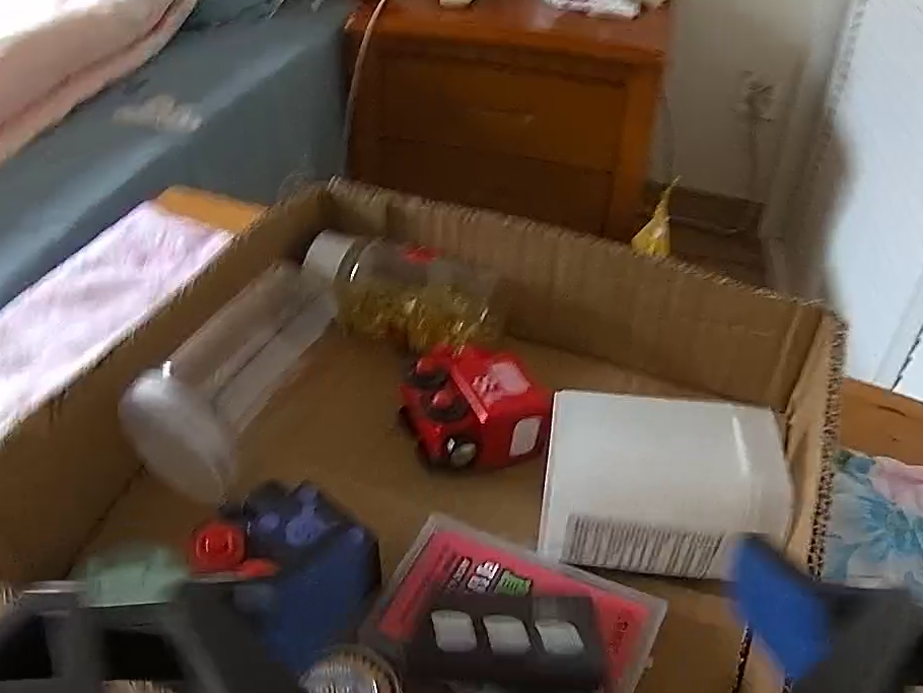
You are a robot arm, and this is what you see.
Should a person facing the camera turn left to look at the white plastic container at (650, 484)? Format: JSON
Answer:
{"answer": "yes"}
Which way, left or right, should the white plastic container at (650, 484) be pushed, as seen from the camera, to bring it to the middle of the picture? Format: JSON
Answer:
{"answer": "left"}
